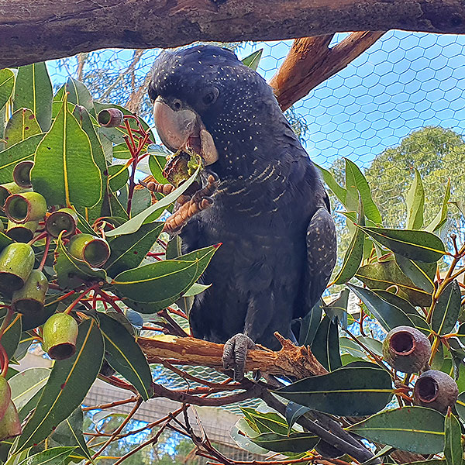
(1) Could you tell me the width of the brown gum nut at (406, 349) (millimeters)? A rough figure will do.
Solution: Roughly 37 mm.
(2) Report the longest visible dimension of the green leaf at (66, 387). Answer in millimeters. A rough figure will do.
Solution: Roughly 114 mm.
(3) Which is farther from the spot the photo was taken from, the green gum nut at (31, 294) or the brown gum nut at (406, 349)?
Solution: The brown gum nut.
